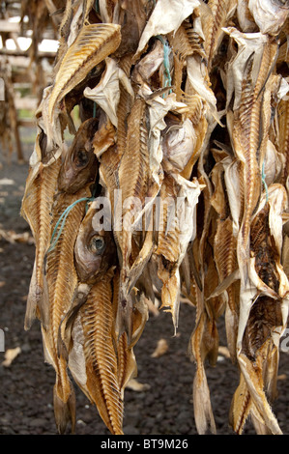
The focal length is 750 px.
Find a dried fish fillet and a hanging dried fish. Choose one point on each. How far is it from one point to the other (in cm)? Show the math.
Dried fish fillet: pixel (61, 300), depth ≈ 133.0 cm
Hanging dried fish: pixel (83, 59), depth ≈ 121.5 cm
Difference in the image plane ≈ 40.4 cm
Depth difference = 133.0 - 121.5 = 11.5 cm
Distance = √(difference in the image plane² + depth difference²) = √(40.4² + 11.5²) = 42.0 cm
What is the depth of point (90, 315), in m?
1.344
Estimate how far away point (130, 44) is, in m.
1.259
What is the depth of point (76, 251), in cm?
130.3
